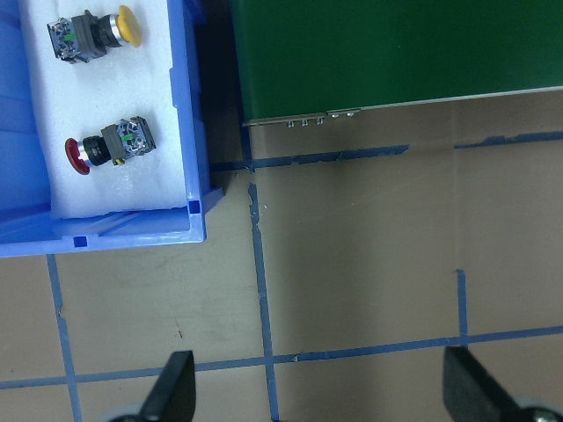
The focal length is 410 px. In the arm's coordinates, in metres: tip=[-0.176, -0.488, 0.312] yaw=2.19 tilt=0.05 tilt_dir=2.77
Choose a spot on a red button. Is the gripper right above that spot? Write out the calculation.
Red button: pixel (110, 146)
Where the gripper would land: (286, 238)
Error right in the image ~ -0.173 m
Error up in the image ~ 0.105 m
Image right, in the arm's axes = (cos(yaw), sin(yaw)) = (cos(2.19), sin(2.19)) = (-0.580, 0.814)
Image up, in the arm's axes = (-sin(yaw), cos(yaw)) = (-0.814, -0.580)
Move = error right * image right + error up * image up = -0.173 * (-0.580, 0.814) + 0.105 * (-0.814, -0.580) = (0.015, -0.202) m
New position = tip + move = (-0.176, -0.488) + (0.015, -0.202) = (-0.161, -0.690) m
Length of the move = sqrt(0.015**2 + (-0.202)**2) = 0.203 m
Lined up (within 0.02 m)? 0.203 >= 0.02, so no
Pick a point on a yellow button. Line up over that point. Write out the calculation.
Yellow button: pixel (95, 30)
Where the gripper would land: (286, 238)
Error right in the image ~ -0.181 m
Error up in the image ~ 0.216 m
Image right, in the arm's axes = (cos(yaw), sin(yaw)) = (cos(2.19), sin(2.19)) = (-0.580, 0.814)
Image up, in the arm's axes = (-sin(yaw), cos(yaw)) = (-0.814, -0.580)
Move = error right * image right + error up * image up = -0.181 * (-0.580, 0.814) + 0.216 * (-0.814, -0.580) = (-0.071, -0.273) m
New position = tip + move = (-0.176, -0.488) + (-0.071, -0.273) = (-0.247, -0.761) m
Length of the move = sqrt((-0.071)**2 + (-0.273)**2) = 0.282 m
Already lined up (within 0.02 m)? 0.282 >= 0.02, so no
